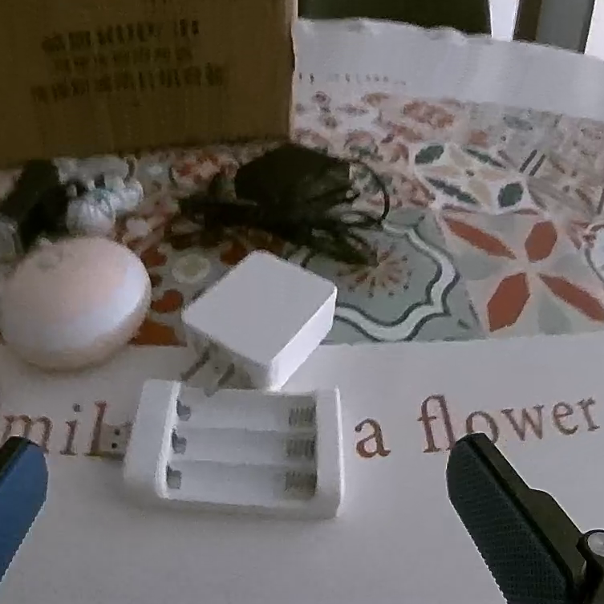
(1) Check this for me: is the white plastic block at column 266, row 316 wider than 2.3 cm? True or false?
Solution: True
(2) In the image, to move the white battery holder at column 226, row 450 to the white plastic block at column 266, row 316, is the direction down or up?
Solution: Up
